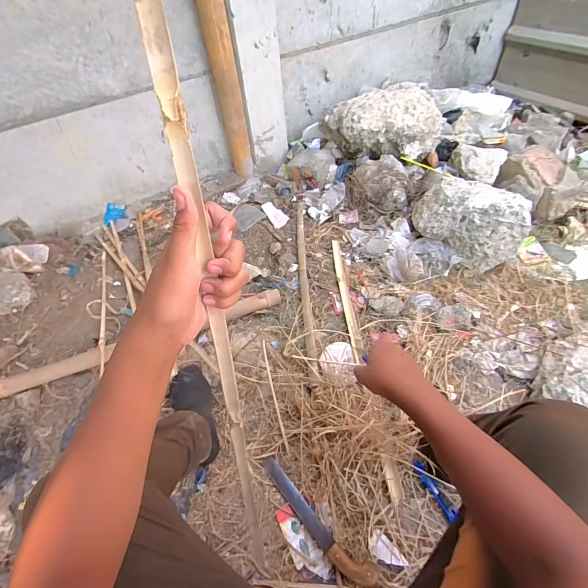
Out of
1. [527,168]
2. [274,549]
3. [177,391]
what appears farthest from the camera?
[527,168]

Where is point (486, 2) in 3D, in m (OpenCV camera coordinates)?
(0.862, -1.307, 1.523)

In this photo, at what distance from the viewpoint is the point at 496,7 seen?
1.551 m

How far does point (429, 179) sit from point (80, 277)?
4.421 ft

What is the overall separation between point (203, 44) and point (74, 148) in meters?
0.588

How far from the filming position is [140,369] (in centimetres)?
29.3

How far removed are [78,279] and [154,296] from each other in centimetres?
114.2

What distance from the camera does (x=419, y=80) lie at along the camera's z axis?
163.5cm

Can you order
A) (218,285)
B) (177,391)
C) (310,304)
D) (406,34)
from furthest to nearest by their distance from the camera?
1. (406,34)
2. (310,304)
3. (177,391)
4. (218,285)

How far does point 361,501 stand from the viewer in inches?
28.89

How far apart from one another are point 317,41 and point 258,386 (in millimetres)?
1347

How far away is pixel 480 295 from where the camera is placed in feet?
3.543

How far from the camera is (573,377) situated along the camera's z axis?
795 mm

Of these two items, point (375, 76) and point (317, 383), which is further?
point (375, 76)

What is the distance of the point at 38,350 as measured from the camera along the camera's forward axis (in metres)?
1.026

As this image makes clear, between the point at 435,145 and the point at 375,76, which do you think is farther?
the point at 375,76

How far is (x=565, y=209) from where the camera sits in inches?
44.50

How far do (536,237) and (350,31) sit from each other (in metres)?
1.083

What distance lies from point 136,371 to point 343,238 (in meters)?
1.057

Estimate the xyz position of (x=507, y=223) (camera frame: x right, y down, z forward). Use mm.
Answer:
(617, -203, 988)

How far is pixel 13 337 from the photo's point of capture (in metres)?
1.067

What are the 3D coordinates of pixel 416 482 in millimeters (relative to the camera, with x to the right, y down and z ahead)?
(273, 417, 760)

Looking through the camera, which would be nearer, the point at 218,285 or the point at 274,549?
the point at 218,285
